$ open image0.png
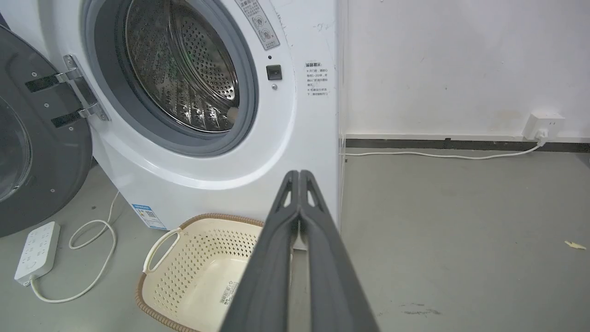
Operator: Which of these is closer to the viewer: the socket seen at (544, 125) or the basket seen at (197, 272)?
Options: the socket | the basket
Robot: the basket
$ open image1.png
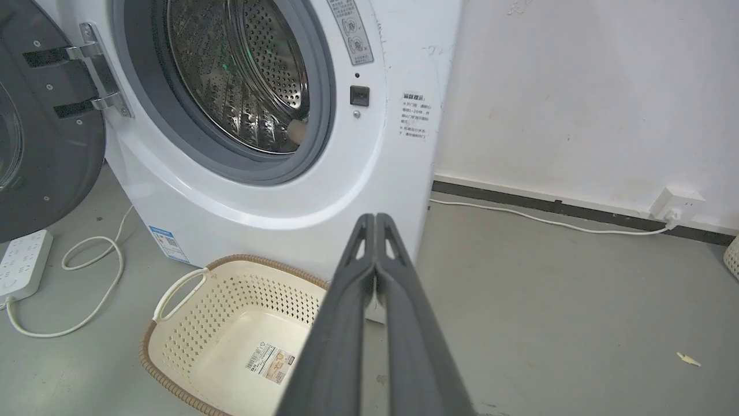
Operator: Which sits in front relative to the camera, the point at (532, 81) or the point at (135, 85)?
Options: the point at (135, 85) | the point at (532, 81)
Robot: the point at (135, 85)
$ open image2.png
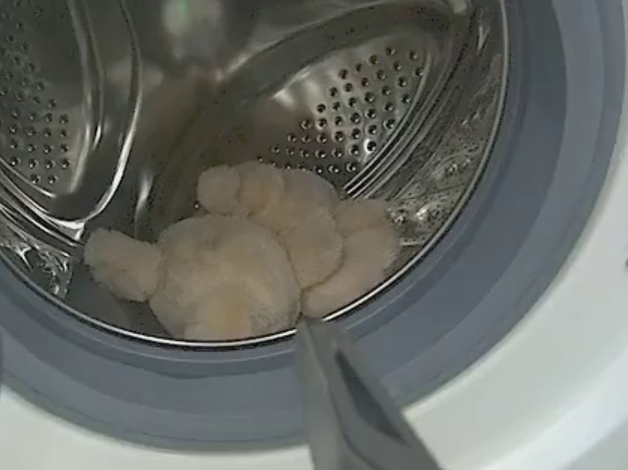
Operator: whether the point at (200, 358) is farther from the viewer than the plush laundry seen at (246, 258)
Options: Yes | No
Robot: No
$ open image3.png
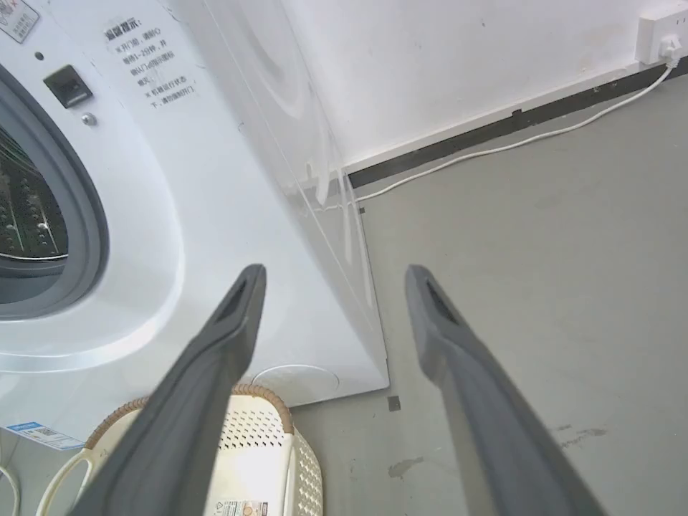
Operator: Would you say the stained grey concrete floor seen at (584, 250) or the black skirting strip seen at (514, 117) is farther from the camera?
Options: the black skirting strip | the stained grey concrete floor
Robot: the black skirting strip
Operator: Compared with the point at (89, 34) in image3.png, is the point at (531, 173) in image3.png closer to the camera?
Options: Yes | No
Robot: No
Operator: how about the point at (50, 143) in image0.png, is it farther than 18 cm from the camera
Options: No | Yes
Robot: Yes
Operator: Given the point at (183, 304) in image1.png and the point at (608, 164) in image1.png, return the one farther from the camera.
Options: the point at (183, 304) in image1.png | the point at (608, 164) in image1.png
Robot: the point at (608, 164) in image1.png
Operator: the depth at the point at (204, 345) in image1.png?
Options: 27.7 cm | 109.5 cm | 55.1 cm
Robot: 55.1 cm
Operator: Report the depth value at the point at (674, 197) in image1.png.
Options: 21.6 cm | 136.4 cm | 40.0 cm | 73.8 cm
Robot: 73.8 cm
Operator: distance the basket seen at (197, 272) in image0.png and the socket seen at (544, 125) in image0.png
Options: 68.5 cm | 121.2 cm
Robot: 121.2 cm
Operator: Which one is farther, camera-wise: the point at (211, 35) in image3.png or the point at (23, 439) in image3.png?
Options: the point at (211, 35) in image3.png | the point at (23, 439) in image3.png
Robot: the point at (23, 439) in image3.png
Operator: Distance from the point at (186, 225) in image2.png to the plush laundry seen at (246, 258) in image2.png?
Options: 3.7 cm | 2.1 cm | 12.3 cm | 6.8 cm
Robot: 6.8 cm
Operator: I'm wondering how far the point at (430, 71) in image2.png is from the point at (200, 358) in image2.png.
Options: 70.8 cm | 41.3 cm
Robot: 41.3 cm
